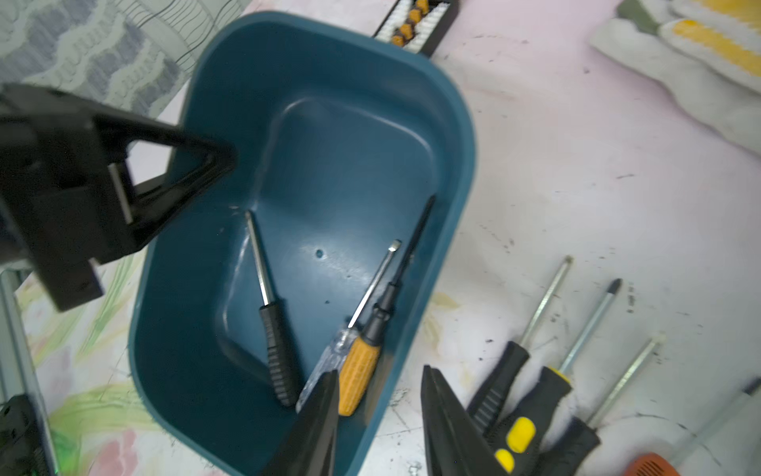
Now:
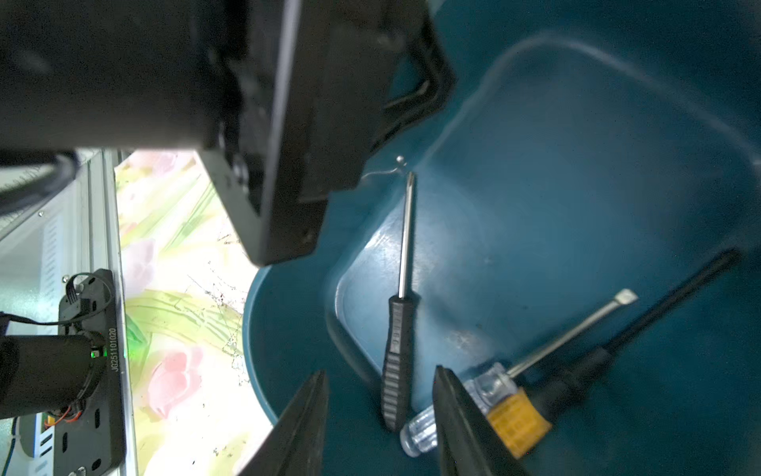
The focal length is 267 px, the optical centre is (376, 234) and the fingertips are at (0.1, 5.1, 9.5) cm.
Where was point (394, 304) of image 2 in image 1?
[262, 311]
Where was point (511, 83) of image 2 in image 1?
[288, 134]
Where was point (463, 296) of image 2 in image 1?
[311, 286]
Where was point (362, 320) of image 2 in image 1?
[252, 334]
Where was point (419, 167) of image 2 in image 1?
[251, 206]
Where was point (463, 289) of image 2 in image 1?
[310, 282]
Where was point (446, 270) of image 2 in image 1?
[295, 273]
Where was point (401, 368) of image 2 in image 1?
[279, 355]
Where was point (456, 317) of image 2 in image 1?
[311, 302]
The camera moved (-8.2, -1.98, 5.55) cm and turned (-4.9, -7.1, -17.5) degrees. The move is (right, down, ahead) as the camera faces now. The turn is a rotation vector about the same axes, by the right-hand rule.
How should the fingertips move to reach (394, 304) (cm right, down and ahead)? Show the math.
In image 1: (262, 311)
Lens distortion: small
With the camera's turn undone = (262, 311) rotated by (4.9, 7.1, 17.5) degrees = (287, 254)
Disparity in x = 287 − 394 = -107 px
Pixels from centre = 287 − 376 = -89 px
Depth = (focal length × move right − pixels from centre × move ahead) / disparity = (267 × (-8.2) − (-89) × 5.55) / (-107) = (-2189.4 − (-493.95)) / (-107) = -1695.45 / (-107) = 15.8 cm
Right of the camera ≈ 1.1 cm
Down from the camera ≈ 3.9 cm
From the fingertips = (right, down, depth) − fingertips = (1.1, 3.9, 15.8) − (0.1, 5.1, 9.5) = (1.0, -1.2, 6.3) cm
Would the fingertips close on that exact spot? no
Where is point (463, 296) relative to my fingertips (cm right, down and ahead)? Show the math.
In image 1: (311, 286)
Lens distortion: small
With the camera's turn undone = (311, 286) rotated by (4.9, 7.1, 17.5) degrees = (336, 246)
Disparity in x = 336 − 463 = -127 px
Pixels from centre = 336 − 376 = -40 px
Depth = (focal length × move right − pixels from centre × move ahead) / disparity = (267 × (-8.2) − (-40) × 5.55) / (-127) = (-2189.4 − (-222)) / (-127) = -1967.4 / (-127) = 15.5 cm
Right of the camera ≈ 5.0 cm
Down from the camera ≈ 3.3 cm
From the fingertips = (right, down, depth) − fingertips = (5.0, 3.3, 15.5) − (0.1, 5.1, 9.5) = (4.9, -1.8, 6.0) cm
Would the fingertips close on that exact spot? no
